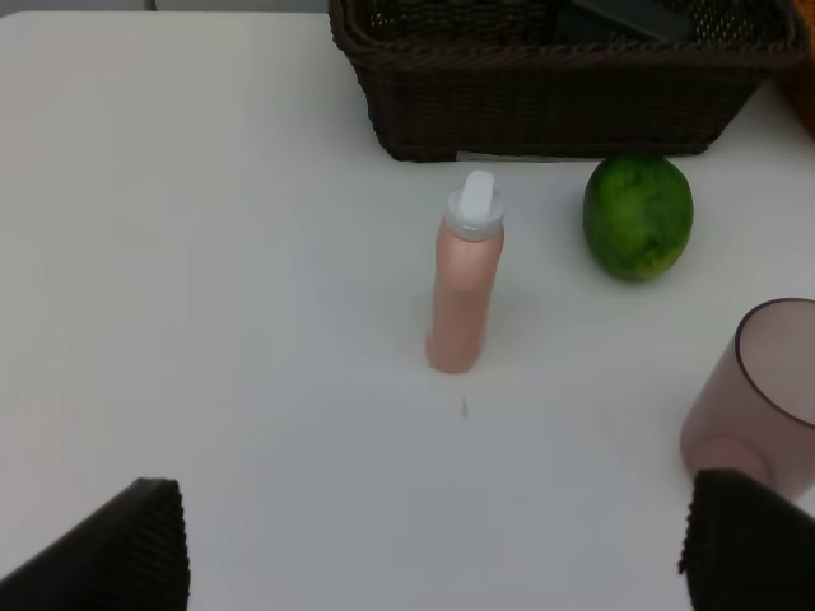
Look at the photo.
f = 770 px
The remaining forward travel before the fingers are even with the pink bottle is 23.9 centimeters.
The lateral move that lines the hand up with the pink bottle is 2.1 centimeters to the right.
